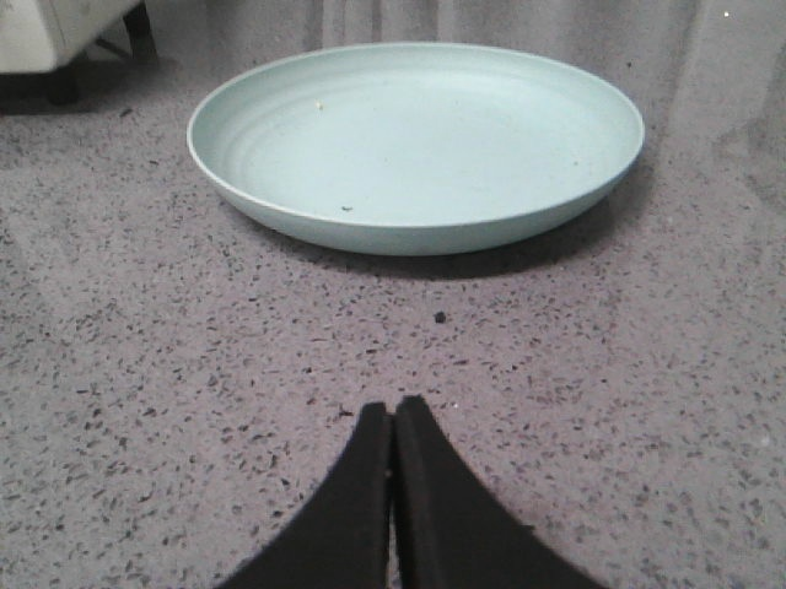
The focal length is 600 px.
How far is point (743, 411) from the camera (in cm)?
17.1
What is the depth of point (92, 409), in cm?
17.5
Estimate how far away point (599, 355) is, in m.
0.189
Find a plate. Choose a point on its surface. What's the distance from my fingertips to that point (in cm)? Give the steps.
Where the fingertips would meet: pixel (401, 444), depth: about 11.7 cm
Plate: pixel (383, 147), depth: about 29.9 cm
Ahead = object depth - fingertip depth = 29.9 - 11.7 = 18.2 cm
Right of the fingertips: about -0.8 cm
Down from the fingertips: about -9.8 cm
Straight-line distance = sqrt(ahead^2 + right^2 + down^2) = sqrt(18.2^2 + (-0.8)^2 + (-9.8)^2) = 20.7 cm
